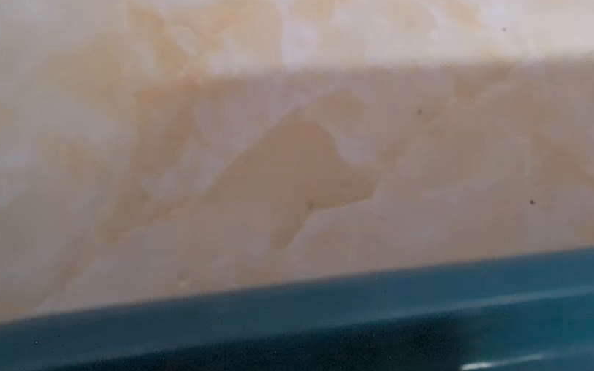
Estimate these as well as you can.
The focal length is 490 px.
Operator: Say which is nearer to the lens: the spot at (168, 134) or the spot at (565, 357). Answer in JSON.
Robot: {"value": "spot at (565, 357)"}
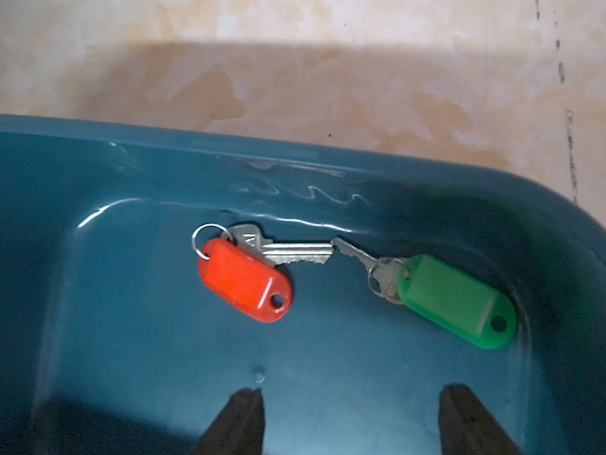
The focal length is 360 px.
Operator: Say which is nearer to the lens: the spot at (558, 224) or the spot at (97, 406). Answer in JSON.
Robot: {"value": "spot at (558, 224)"}
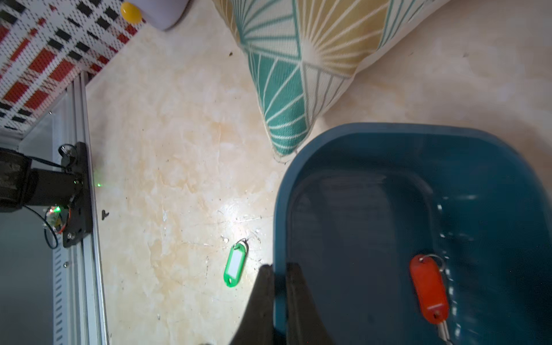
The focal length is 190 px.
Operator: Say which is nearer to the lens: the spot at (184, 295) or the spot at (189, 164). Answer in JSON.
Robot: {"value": "spot at (184, 295)"}
